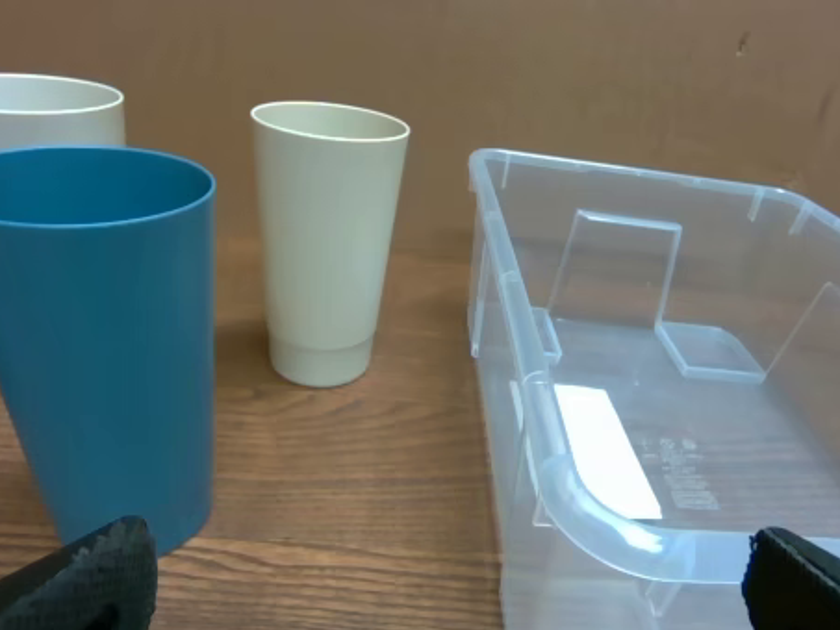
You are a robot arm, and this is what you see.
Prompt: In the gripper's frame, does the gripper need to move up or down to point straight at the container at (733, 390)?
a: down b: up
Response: a: down

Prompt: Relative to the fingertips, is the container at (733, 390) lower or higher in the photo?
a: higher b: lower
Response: a: higher

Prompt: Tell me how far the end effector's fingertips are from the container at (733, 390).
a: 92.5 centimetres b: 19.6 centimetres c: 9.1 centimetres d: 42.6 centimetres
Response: d: 42.6 centimetres

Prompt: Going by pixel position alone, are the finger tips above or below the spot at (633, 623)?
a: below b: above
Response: b: above

